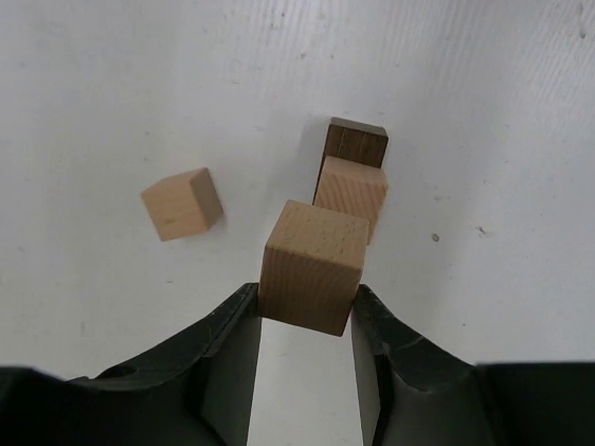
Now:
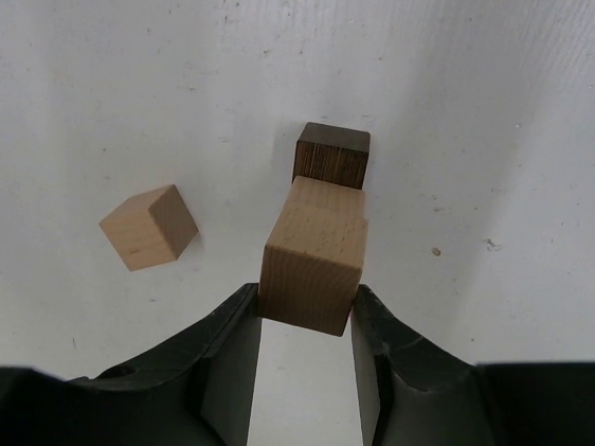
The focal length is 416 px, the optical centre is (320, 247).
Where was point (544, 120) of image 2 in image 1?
[527, 123]
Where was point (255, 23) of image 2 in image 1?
[296, 31]
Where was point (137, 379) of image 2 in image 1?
on the gripper
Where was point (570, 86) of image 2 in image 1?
[546, 96]
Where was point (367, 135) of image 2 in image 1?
[383, 129]
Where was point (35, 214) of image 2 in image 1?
[70, 192]
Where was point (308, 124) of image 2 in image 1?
[333, 118]
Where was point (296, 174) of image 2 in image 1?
[327, 154]
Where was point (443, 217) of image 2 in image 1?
[442, 205]
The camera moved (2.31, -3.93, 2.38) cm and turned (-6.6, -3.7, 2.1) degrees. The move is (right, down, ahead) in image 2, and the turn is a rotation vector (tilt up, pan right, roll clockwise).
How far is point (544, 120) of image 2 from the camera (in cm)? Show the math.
Match in image 1: (527, 123)
Lens distortion: small
Without the rotation = (527, 123) rotated by (6.6, 3.7, -2.1) degrees = (566, 54)
Disparity in y = 54 - 120 = -66 px
Pixels from centre = 54 - 247 = -193 px
Depth = (focal length · move down - pixels from centre · move ahead) / disparity = (416 · (-3.93) - (-193) · 2.38) / (-66) = (-1634.88 - (-459.34)) / (-66) = -1175.54 / (-66) = 17.8 cm
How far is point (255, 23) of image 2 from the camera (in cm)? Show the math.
Match in image 1: (296, 31)
Lens distortion: small
Without the rotation = (296, 31) rotated by (6.6, 3.7, -2.1) degrees = (313, -33)
Disparity in x = 313 - 255 = 58 px
Pixels from centre = 313 - 320 = -7 px
Depth = (focal length · move right - pixels from centre · move ahead) / disparity = (416 · 2.31 - (-7) · 2.38) / 58 = (960.96 - (-16.66)) / 58 = 977.62 / 58 = 16.9 cm
